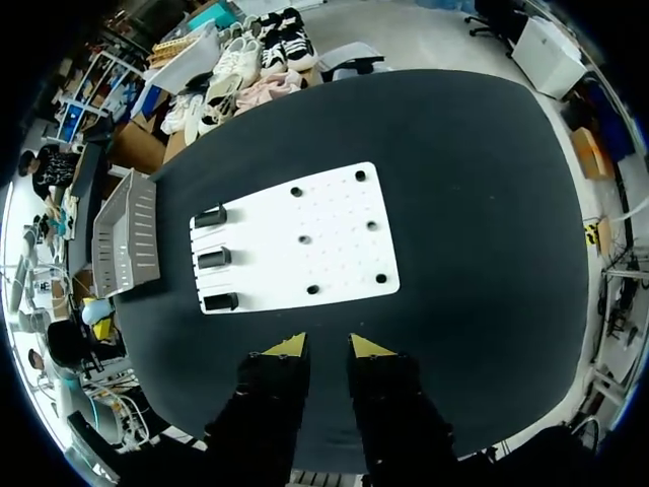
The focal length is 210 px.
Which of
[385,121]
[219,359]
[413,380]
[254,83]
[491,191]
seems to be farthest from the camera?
[254,83]

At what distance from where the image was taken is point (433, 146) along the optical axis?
0.23m

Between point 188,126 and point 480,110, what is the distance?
3.059 feet

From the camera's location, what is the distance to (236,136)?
0.970 ft

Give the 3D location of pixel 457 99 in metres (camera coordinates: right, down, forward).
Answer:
(0.197, -0.237, 0.218)

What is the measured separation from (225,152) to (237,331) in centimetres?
29.0

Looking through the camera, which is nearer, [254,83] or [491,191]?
[491,191]

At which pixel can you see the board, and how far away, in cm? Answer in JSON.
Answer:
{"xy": [335, 209], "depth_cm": 25.0}

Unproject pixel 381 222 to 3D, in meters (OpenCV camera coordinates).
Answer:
(0.060, -0.037, 0.239)

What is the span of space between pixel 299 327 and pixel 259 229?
139mm

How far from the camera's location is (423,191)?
0.23 m

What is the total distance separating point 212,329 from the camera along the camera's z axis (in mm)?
302

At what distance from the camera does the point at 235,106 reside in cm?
55.2

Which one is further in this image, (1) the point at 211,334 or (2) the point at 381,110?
(1) the point at 211,334

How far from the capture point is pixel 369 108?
0.25m

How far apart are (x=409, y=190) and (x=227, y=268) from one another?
0.873 feet

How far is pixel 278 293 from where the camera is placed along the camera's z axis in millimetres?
266

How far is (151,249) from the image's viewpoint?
12.82 inches
